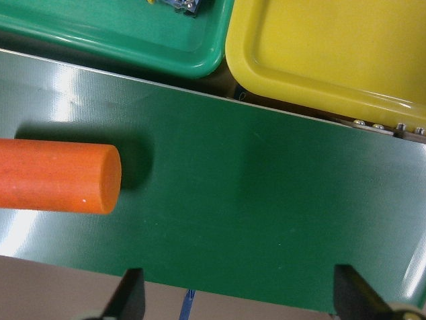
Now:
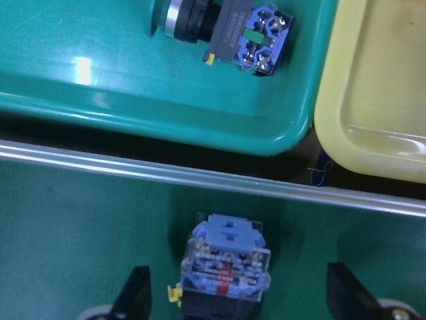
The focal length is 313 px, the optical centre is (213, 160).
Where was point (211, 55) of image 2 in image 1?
out of view
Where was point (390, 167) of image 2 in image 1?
[279, 90]
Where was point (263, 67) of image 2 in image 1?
[189, 6]
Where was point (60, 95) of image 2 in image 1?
[31, 17]
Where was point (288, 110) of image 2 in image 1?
[209, 44]
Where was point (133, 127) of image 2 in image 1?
[88, 46]
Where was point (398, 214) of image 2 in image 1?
[268, 110]
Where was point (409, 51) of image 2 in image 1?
[302, 9]
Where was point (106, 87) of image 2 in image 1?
[70, 17]
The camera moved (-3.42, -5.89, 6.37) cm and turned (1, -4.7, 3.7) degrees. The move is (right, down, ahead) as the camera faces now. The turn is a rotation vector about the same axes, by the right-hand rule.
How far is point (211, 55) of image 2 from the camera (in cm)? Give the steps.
Same point in image 1: out of view, so can't triangulate
Estimated depth ≈ 17.4 cm
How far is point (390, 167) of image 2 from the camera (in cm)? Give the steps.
Same point in image 1: (279, 90)
Lens distortion: small
With the camera's turn undone = (279, 90) rotated by (-1, 4.7, -3.7) degrees = (301, 89)
Shift in x = 301 − 390 = -89 px
Pixels from centre = 301 − 213 = 88 px
Depth = (focal length × move right − pixels from centre × move ahead) ÷ shift = (313 × (-3.42) − 88 × 6.37) ÷ (-89) = (-1070.46 − 560.56) ÷ (-89) = -1631.02 ÷ (-89) = 18.3 cm
